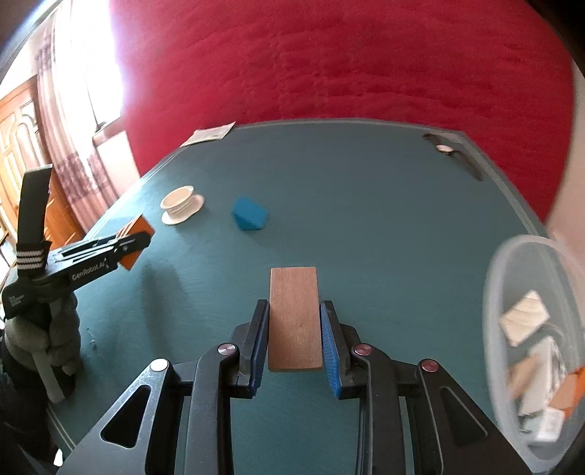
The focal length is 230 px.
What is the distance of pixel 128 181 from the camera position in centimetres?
141.1

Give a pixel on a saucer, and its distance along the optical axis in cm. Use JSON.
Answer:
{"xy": [182, 204], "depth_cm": 26.5}

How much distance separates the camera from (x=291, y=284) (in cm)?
12.5

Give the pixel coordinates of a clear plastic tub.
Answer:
(530, 340)

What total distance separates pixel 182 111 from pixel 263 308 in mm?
760

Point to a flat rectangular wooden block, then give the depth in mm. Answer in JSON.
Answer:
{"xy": [295, 318], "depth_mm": 112}

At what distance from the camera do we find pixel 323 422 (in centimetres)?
10.8

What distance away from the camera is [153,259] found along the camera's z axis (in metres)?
0.230

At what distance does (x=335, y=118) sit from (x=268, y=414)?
595 millimetres

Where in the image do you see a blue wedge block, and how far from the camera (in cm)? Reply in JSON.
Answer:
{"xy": [249, 214], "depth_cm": 23.5}

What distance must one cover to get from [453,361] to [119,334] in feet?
0.952

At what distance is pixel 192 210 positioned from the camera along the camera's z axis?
0.278 meters

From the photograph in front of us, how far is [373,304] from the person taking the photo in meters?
0.161

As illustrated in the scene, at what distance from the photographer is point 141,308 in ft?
0.600

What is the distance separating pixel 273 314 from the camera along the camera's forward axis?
4.48 inches

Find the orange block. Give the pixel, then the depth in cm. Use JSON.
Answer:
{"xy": [129, 260], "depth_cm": 19.2}

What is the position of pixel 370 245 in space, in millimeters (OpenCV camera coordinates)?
(72, -3, 202)

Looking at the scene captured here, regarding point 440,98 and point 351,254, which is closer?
point 351,254

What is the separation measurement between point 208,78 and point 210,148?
0.274 metres

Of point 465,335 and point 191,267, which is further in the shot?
point 191,267

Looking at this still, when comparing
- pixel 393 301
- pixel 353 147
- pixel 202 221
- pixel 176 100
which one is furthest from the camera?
pixel 176 100

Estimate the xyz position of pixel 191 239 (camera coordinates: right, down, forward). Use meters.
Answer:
(-0.117, -0.011, 0.244)
